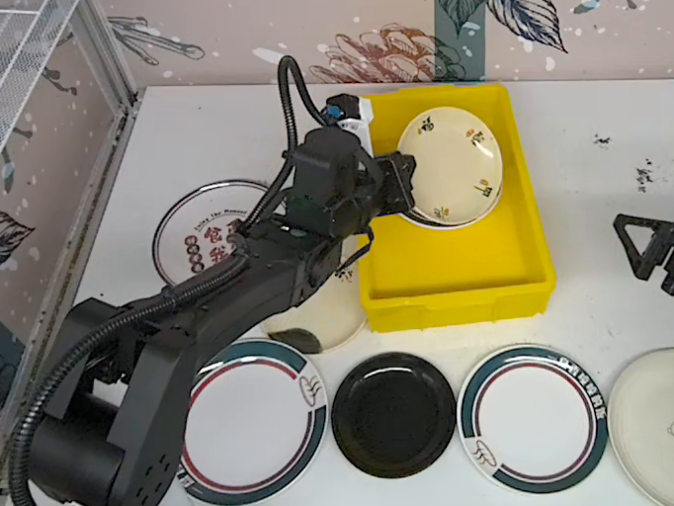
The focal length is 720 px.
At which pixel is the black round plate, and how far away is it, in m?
(393, 414), 0.865 m
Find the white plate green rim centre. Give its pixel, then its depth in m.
(532, 418), 0.865 m
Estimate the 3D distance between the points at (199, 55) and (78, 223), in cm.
33.9
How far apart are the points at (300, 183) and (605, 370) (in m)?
0.47
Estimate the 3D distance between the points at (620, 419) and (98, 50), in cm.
98.2
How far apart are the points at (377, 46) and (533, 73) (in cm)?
28.1
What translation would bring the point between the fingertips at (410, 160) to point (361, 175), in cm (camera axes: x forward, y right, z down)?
-10.4, -5.3, 1.5
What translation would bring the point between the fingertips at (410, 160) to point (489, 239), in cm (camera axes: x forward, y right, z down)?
12.3, 11.1, 11.6
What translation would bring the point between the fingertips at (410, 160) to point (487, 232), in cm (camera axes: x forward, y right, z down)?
13.7, 10.9, 10.7
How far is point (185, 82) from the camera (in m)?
1.29
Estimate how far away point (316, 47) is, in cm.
123.8
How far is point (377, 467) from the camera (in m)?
0.82
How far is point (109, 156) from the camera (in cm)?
123.2
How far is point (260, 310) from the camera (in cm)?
61.5
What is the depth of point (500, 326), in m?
0.95
